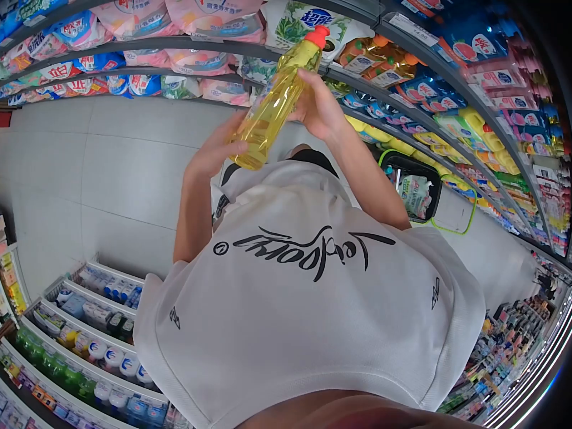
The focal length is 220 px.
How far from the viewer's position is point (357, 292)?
187 mm

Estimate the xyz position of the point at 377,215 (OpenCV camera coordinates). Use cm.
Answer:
(17.4, 0.0, 39.2)

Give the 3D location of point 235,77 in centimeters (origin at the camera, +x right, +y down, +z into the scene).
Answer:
(-20.6, -61.9, 82.6)

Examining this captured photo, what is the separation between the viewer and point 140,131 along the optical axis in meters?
1.278

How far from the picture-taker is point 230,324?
0.170 meters

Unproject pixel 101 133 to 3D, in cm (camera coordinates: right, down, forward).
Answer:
(-143.0, -66.9, 119.4)

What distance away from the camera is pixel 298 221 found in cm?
30.2

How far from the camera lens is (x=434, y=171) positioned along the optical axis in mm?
1165

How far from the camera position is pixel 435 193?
1215 millimetres

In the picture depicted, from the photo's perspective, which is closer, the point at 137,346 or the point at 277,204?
the point at 137,346

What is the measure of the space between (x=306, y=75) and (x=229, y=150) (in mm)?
156

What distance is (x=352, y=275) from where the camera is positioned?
208 millimetres

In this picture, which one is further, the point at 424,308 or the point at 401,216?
the point at 401,216

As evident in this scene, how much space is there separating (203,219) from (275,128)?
0.720 feet

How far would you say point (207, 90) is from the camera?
104.0cm

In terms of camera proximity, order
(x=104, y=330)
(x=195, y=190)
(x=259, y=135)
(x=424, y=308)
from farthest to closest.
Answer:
(x=104, y=330)
(x=195, y=190)
(x=259, y=135)
(x=424, y=308)

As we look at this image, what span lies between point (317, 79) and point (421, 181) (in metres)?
1.306

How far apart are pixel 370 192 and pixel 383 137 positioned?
3.271ft

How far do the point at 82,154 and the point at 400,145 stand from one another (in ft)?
7.755

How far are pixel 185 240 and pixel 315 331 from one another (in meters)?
0.319

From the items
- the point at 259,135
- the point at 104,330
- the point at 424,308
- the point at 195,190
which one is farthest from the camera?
the point at 104,330

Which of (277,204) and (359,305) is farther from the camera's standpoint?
(277,204)

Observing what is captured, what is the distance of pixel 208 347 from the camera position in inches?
6.12
